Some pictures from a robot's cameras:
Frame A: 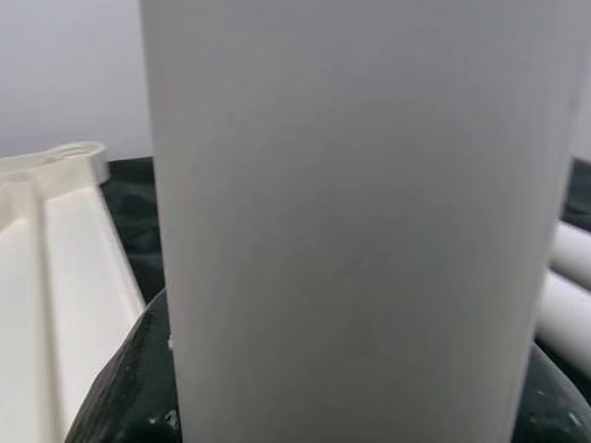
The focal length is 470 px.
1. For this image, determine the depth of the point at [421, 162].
roughly 5 cm
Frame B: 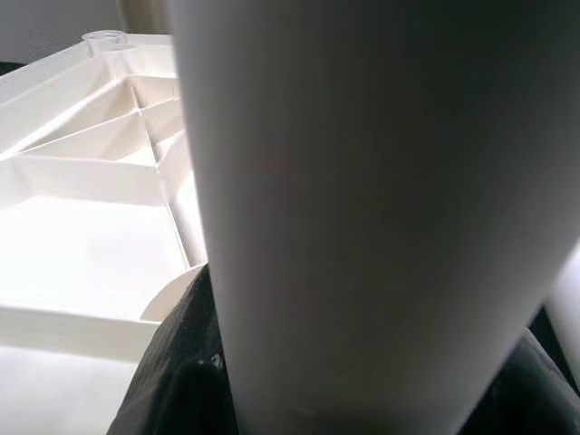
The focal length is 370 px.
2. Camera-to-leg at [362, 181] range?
roughly 5 cm
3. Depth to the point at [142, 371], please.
roughly 6 cm
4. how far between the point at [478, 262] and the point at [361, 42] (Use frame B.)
roughly 3 cm
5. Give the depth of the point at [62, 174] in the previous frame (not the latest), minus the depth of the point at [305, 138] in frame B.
37 cm
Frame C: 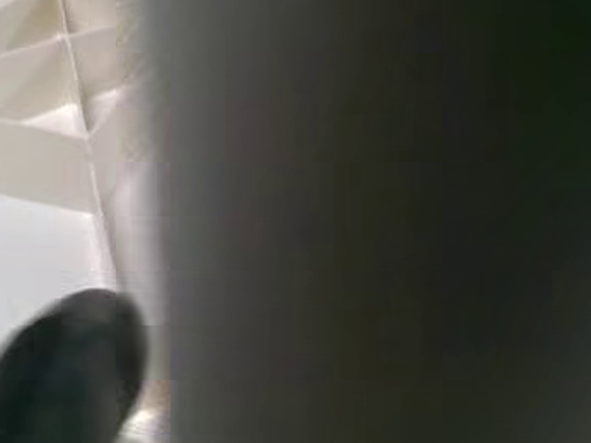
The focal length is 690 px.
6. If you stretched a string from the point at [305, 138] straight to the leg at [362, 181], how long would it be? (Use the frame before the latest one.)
roughly 1 cm
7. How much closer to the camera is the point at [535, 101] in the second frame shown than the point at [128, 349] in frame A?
2 cm
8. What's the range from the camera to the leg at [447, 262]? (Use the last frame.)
roughly 5 cm
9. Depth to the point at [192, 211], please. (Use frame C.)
roughly 5 cm
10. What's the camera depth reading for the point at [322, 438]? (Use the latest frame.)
roughly 6 cm
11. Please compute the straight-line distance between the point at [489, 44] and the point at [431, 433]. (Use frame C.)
roughly 3 cm
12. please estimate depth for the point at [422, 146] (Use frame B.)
roughly 4 cm
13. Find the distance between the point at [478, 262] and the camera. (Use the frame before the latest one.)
roughly 5 cm
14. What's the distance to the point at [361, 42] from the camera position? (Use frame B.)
roughly 4 cm
